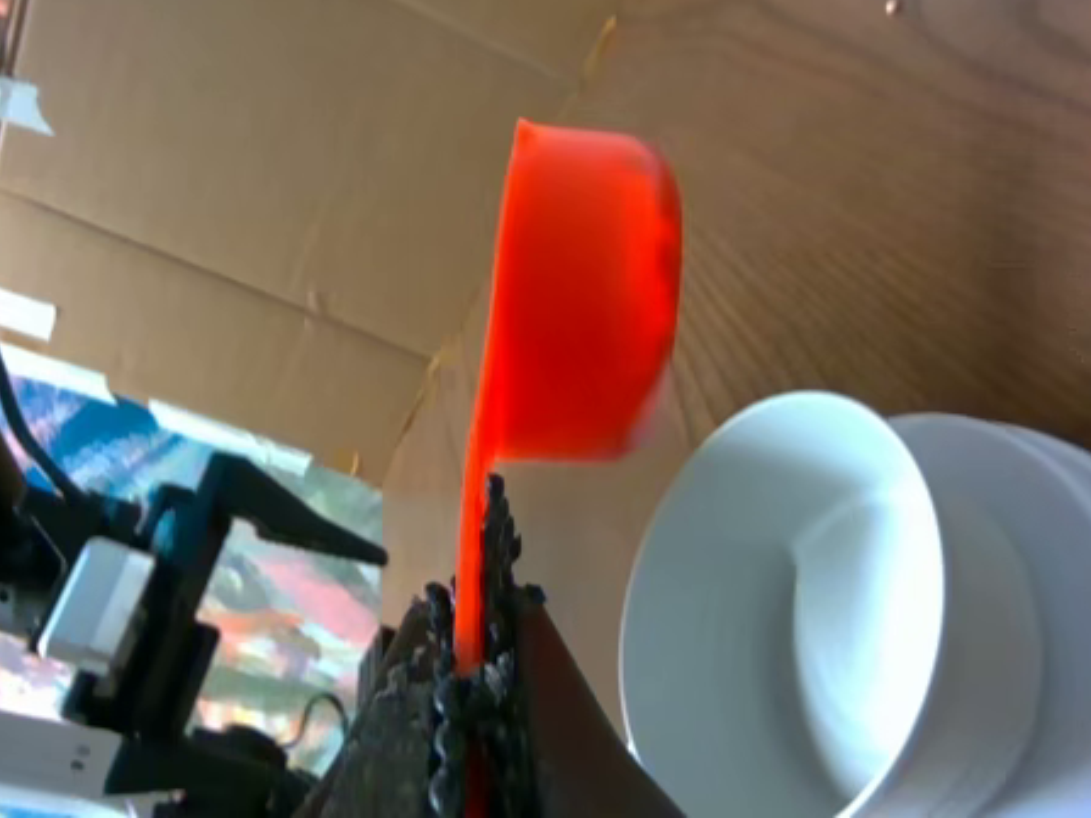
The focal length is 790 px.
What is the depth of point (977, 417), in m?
0.263
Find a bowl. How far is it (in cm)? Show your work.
Pixel: (831, 631)
Edges: (627, 604), (1031, 604)
Size in the image = 1031 - 627 = 404 px
Physical size ≈ 11.5 cm
Distance from the camera = focal length * physical size / size in the image = 790 * 11.5 / 404 = 22.5 cm
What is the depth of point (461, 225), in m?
0.987
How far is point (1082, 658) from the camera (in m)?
0.169
